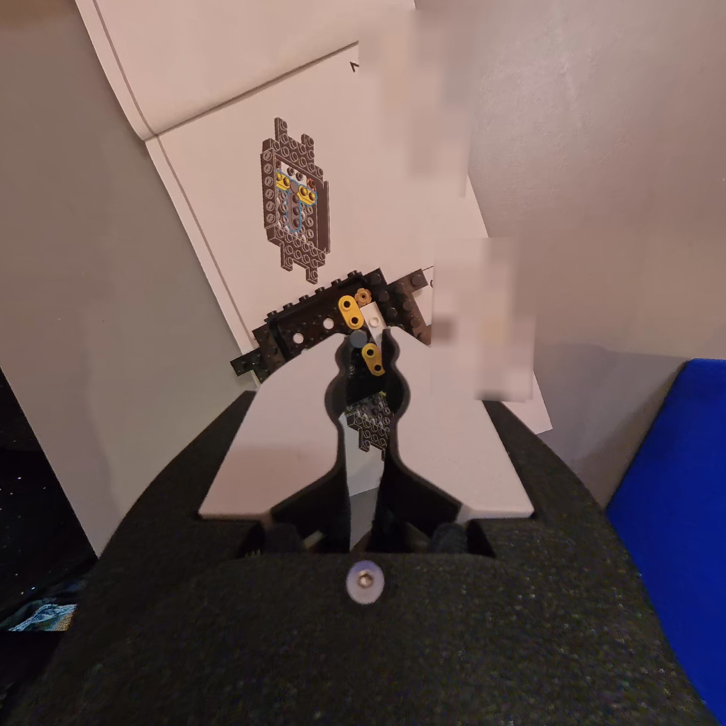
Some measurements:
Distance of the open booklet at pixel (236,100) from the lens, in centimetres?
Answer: 14.1 cm
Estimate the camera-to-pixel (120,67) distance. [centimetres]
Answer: 14.0 cm
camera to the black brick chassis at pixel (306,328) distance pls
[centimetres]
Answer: 14.6 cm
